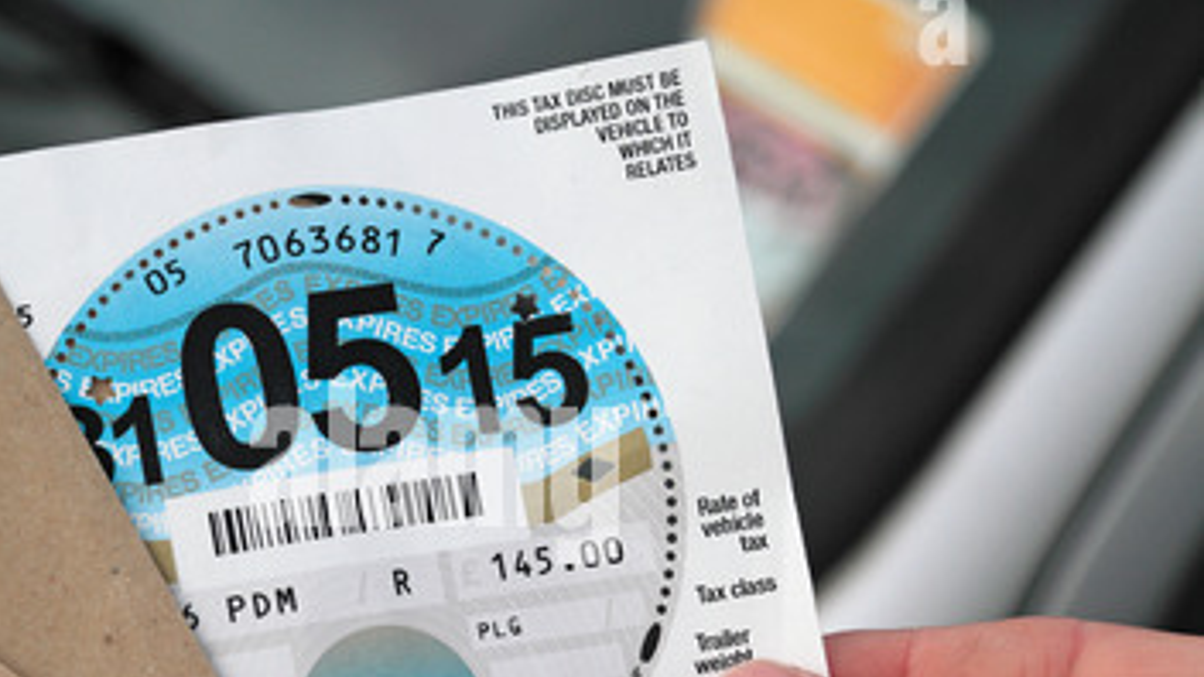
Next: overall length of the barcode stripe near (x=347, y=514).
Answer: 3.1 centimeters.
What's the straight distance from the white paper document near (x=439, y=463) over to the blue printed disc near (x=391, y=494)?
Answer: 0.6 centimeters.
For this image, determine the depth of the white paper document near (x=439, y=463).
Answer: 24.7 centimeters.
